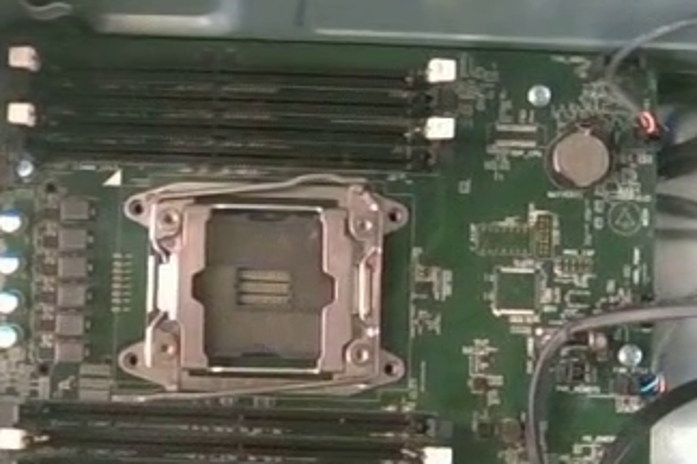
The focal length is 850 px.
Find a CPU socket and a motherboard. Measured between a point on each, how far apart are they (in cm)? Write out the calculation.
CPU socket: at (263, 280), depth ≈ 30.7 cm
Motherboard: at (216, 301), depth ≈ 30.6 cm
Offset in the image plane ≈ 1.9 cm
Depth offset = 30.7 − 30.6 = 0.1 cm
Straight-line distance = √(offset in the image plane² + depth offset²) = √(1.9² + 0.1²) = 1.9 cm
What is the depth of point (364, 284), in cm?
30.4
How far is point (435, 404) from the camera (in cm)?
30.7
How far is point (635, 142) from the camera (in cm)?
31.0
